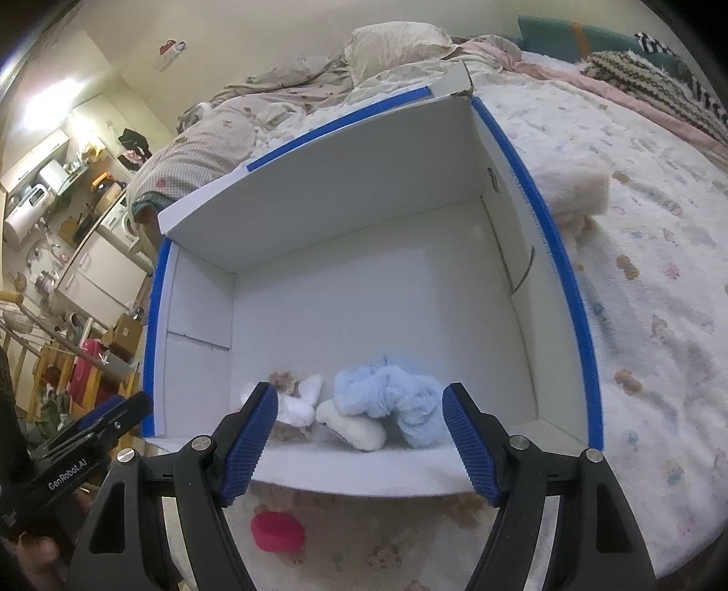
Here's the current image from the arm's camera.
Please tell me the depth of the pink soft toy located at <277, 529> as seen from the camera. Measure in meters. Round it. Around 0.18 meters.
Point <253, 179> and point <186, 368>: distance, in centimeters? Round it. approx 21 centimeters
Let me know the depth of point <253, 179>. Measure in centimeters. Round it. That's 21 centimeters.
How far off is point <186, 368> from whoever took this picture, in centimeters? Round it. Roughly 26 centimeters.
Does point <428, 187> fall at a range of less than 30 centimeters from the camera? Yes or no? Yes
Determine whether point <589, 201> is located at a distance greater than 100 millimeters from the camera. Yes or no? Yes
